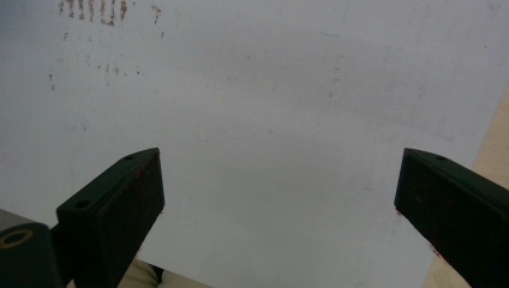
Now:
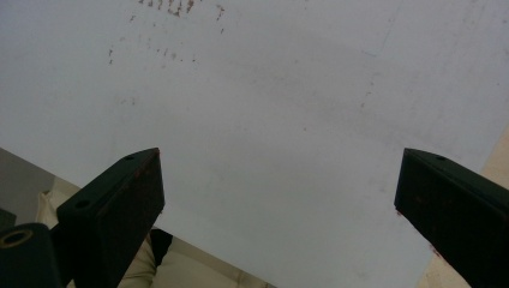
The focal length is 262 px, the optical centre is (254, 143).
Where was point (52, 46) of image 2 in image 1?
out of view
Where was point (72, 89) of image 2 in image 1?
[19, 122]
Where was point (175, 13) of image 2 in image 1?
[110, 23]
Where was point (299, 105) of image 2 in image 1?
[260, 105]
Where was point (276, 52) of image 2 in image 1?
[225, 49]
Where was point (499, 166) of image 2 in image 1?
[500, 142]
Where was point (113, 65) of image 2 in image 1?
[56, 90]
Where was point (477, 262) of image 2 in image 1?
on the gripper
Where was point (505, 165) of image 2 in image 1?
[507, 140]
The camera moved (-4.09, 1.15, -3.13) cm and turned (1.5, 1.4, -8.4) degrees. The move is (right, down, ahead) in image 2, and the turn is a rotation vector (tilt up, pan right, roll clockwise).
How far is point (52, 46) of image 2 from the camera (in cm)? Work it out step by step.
In image 1: out of view, so can't triangulate
Estimated depth ~ 30.6 cm
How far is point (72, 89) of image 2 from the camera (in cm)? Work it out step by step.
In image 1: (19, 122)
Lens distortion: small
With the camera's turn undone = (19, 122) rotated by (-1.5, -1.4, 8.4) degrees = (13, 93)
Parallax in x = 13 - 72 = -59 px
Pixels from centre = 13 - 254 = -241 px
Depth = (focal length * move right - pixels from centre * move ahead) / parallax = (262 * (-4.09) - (-241) * (-3.13)) / (-59) = (-1071.58 - 754.33) / (-59) = -1825.91 / (-59) = 30.9 cm
